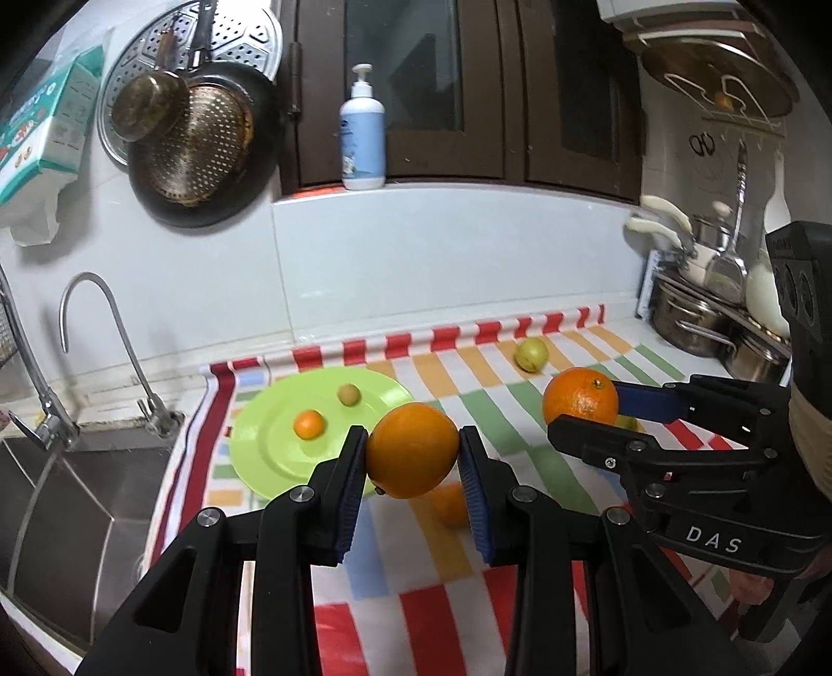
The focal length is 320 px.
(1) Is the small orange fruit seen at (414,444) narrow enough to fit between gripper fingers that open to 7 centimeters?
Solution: Yes.
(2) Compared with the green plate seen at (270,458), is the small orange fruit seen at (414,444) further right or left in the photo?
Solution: right
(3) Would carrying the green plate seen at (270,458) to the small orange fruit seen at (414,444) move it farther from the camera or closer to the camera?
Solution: closer
